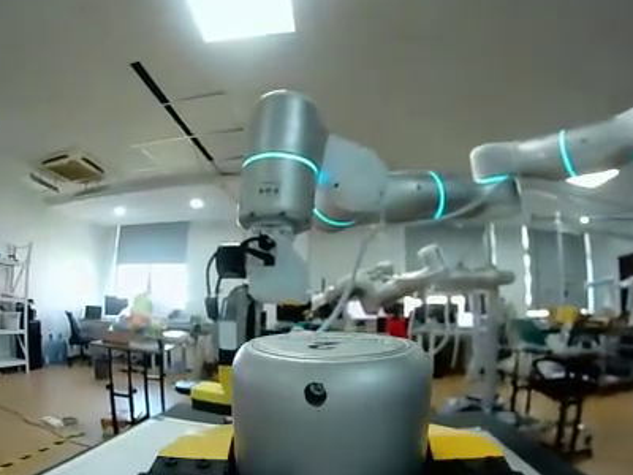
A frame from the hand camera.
- Figure out the depth difference between the spot at pixel (445, 363) and the closer spot at pixel (443, 114)
Measure in meters.
= 1.71
- Tell me if the spot at pixel (540, 377) is nearer to the camera than 0.84 metres.
= No
- In this picture, how far from the camera is the spot at pixel (572, 167) (meters)?
= 0.48
- Estimate the distance that separates the spot at pixel (445, 363) and the spot at pixel (443, 114). Measure in meters.
= 3.47
